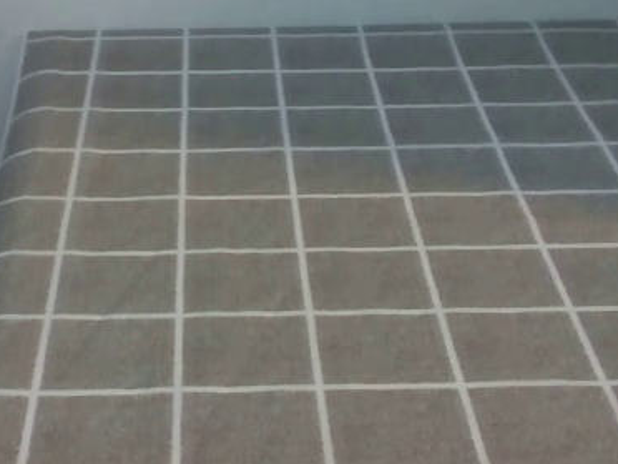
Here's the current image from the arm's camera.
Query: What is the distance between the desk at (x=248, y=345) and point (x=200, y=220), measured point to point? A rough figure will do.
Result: Close to 85 mm.
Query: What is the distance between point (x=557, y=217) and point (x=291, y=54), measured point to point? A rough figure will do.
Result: Close to 197 mm.
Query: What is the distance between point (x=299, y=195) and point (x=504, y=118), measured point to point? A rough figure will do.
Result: Close to 125 mm.
